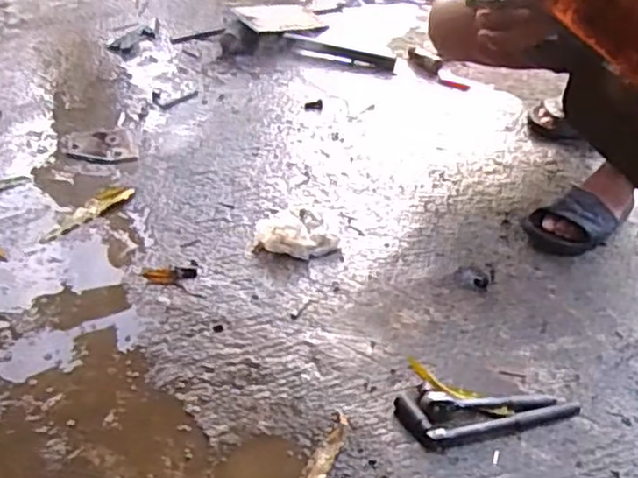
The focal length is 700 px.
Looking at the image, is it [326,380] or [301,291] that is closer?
[326,380]

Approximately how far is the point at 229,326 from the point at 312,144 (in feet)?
1.698

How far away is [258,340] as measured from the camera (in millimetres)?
1031

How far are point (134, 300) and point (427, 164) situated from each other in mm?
639

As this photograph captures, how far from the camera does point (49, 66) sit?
5.393 feet

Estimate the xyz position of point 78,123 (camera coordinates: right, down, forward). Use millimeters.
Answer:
(-502, -240, 1458)

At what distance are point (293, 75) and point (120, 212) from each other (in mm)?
601

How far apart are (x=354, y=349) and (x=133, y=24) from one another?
48.42 inches

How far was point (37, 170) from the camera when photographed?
1326 mm

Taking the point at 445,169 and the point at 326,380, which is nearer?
the point at 326,380

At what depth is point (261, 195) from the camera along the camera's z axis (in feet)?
4.244

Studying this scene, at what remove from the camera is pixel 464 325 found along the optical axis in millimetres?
1068

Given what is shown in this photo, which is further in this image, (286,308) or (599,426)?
(286,308)

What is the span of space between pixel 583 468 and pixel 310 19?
134.6 centimetres

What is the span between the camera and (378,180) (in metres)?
1.340

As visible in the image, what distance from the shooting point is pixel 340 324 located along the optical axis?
1.060 meters

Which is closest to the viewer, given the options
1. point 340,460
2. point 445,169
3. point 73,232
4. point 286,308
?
point 340,460

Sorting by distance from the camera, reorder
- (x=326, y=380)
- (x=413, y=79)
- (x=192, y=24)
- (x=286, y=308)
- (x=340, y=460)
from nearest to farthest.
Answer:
(x=340, y=460), (x=326, y=380), (x=286, y=308), (x=413, y=79), (x=192, y=24)

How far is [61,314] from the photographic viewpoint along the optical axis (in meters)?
1.068

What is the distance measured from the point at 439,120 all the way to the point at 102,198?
28.48 inches

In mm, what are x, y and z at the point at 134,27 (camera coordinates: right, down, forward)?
(-482, -553, 1825)

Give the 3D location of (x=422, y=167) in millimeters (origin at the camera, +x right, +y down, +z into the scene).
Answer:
(206, -142, 1381)

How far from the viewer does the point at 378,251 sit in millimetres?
1191
